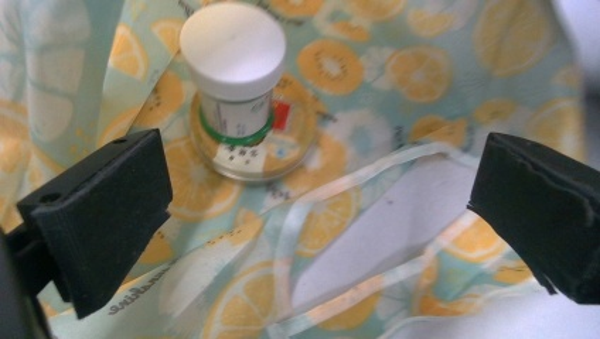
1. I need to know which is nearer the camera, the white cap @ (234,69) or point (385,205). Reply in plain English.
The white cap @ (234,69) sits closer.
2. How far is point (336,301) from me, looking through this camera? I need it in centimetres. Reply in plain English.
15.9 cm from the camera.
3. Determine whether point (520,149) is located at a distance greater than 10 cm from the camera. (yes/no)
No
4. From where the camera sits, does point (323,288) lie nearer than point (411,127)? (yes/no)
Yes
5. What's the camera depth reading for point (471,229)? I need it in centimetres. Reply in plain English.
Close to 18.9 cm.
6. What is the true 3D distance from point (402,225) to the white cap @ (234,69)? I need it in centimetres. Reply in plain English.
It comes to 13.0 cm.
